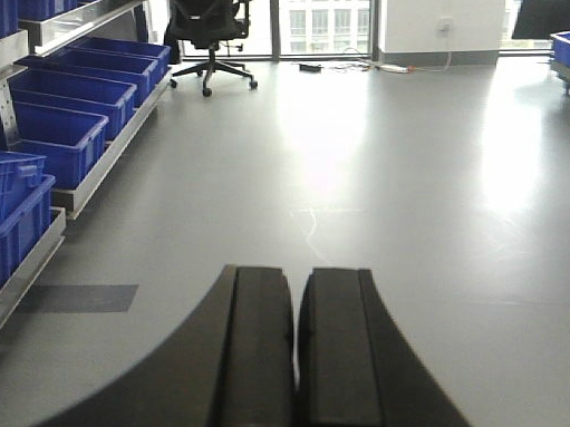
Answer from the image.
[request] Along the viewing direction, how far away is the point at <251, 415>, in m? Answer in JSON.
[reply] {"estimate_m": 0.083}
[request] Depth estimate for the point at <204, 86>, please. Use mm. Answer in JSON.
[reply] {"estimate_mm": 3794}
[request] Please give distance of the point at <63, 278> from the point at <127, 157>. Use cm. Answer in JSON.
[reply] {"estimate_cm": 106.7}
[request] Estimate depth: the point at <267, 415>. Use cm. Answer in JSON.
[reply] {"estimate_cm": 8.4}
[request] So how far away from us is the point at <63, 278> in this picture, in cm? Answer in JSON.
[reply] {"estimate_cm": 181.5}
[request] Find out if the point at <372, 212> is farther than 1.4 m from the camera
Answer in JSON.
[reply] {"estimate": true}
